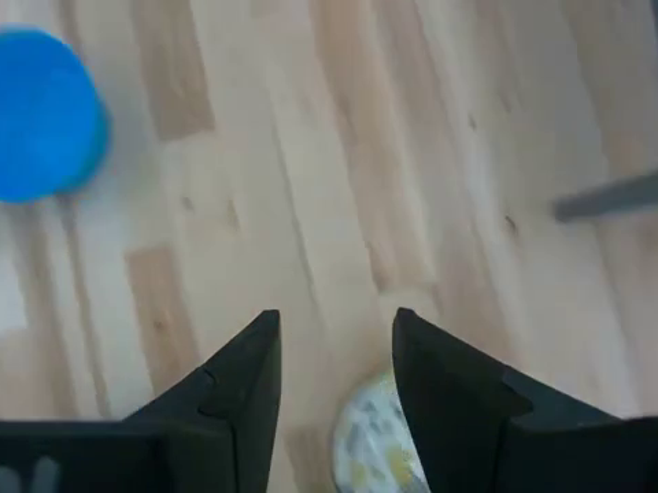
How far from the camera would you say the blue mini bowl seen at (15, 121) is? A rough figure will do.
About 344 mm.
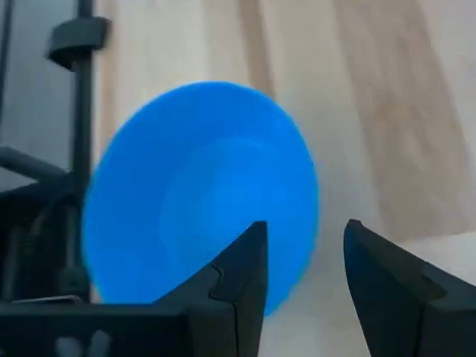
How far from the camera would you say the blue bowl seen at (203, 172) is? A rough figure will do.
About 189 mm.
